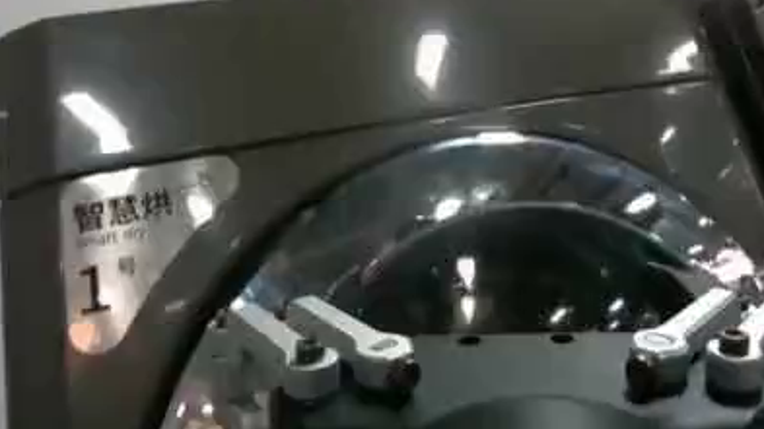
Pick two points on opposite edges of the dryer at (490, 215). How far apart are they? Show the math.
Real size ≈ 62.5 cm
Opposite edges: (2, 258), (761, 192)
Apparent size = √((761 - 2)² + (258 - 192)²) = 762 px
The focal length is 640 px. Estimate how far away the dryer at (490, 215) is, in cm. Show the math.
Depth = focal length × real size / apparent size = 640 × 62.5 / 762 = 52.5 cm
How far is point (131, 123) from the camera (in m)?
0.47
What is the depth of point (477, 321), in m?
0.50
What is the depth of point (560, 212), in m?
0.51
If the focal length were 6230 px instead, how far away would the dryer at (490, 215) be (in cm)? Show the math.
Depth = focal length × real size / apparent size = 6230 × 62.5 / 762 = 511.0 cm
